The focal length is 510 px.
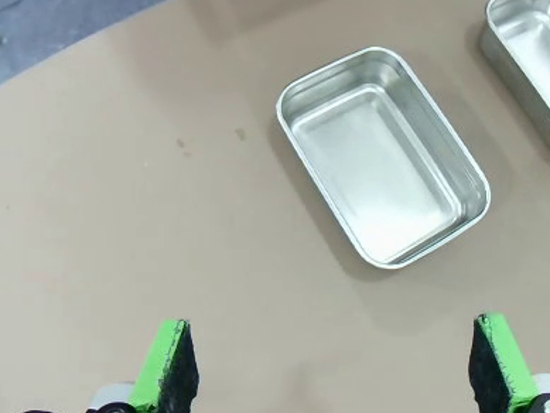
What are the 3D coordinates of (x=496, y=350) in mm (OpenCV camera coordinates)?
(53, 35, 112)

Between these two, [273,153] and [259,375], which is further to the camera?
[273,153]

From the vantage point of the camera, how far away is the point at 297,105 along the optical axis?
47.0cm

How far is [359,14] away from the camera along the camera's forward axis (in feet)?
1.677

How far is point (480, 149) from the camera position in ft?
1.537

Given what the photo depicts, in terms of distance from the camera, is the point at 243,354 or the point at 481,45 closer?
the point at 243,354

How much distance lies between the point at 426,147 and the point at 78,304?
1.169ft

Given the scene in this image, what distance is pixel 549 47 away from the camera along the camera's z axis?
1.626ft

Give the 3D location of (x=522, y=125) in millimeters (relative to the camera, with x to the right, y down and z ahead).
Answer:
(250, -82, 473)

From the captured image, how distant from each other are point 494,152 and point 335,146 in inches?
6.18

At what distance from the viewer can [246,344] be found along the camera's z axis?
16.94 inches

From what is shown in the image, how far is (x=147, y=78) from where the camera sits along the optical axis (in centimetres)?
50.0

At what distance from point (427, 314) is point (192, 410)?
0.221 metres

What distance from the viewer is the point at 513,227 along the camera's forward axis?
447 mm

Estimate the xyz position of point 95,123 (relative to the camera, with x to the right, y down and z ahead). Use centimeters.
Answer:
(-18.1, -8.1, 49.0)

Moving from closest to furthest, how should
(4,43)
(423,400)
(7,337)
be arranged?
(423,400), (7,337), (4,43)

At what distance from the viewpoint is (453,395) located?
410 mm

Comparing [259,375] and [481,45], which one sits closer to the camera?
[259,375]

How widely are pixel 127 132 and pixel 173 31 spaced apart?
0.120m

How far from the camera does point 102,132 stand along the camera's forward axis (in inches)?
19.18

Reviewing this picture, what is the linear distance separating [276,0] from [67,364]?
1.378 feet

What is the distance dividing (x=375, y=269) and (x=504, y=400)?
0.345m

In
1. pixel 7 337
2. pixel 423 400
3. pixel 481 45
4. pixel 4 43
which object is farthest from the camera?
pixel 4 43
